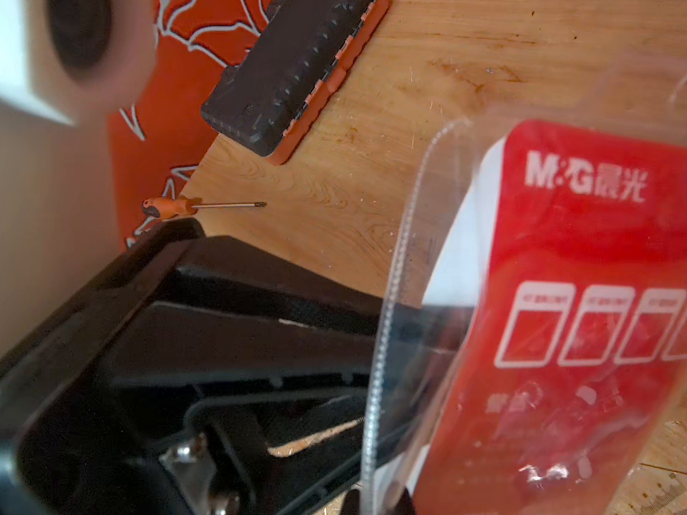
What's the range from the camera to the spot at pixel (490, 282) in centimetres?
approx. 7.7 cm

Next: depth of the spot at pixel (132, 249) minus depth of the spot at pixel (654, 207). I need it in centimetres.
approx. 3.6 cm

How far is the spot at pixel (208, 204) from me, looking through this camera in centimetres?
approx. 63.8 cm

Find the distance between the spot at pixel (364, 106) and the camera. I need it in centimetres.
approx. 52.7 cm

